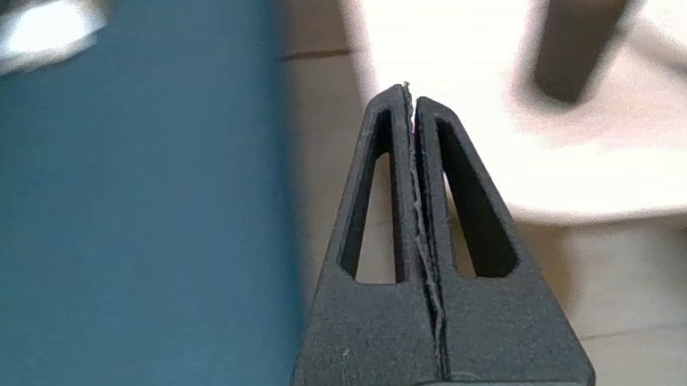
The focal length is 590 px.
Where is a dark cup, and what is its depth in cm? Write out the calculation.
Pixel: (588, 2)
Edge pixels: (543, 17), (606, 49)
Apparent span = √((606 - 543)² + (49 - 17)²) = 71 px
Real span ≈ 5.8 cm
Distance = focal length · real span / apparent span = 590 · 5.8 / 71 = 48.2 cm
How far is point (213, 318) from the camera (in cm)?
69.8
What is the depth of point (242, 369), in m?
0.659
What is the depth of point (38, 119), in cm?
92.4
